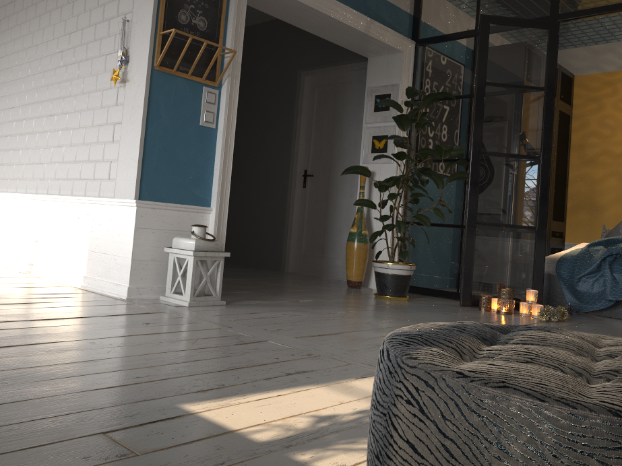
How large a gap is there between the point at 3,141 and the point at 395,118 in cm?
332

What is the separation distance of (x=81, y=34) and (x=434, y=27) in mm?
3122

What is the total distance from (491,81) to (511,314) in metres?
1.81

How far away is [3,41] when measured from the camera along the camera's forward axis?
5154mm

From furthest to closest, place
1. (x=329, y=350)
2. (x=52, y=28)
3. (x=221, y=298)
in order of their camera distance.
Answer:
(x=52, y=28)
(x=221, y=298)
(x=329, y=350)

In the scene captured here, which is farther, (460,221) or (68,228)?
(460,221)

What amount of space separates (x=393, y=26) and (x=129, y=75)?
2721mm

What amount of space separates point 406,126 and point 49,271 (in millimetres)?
2977

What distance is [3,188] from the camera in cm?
491

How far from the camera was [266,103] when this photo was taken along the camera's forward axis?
708cm

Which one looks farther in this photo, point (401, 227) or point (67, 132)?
point (401, 227)

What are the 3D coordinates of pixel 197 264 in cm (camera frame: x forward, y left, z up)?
(354, 67, -18)

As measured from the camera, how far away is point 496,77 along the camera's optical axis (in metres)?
4.67

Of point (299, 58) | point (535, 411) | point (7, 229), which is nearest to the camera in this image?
point (535, 411)

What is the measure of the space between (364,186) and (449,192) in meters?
0.76

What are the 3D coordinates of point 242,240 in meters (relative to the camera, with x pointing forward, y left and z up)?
(7.24, 0.83, -0.08)

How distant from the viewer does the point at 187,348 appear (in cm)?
238

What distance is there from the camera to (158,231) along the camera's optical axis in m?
3.69

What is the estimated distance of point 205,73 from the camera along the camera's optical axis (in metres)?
3.81

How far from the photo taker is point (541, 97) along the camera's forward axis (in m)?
4.69

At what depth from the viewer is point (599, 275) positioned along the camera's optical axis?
189 inches

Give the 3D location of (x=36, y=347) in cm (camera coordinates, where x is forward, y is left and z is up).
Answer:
(218, 100, -41)
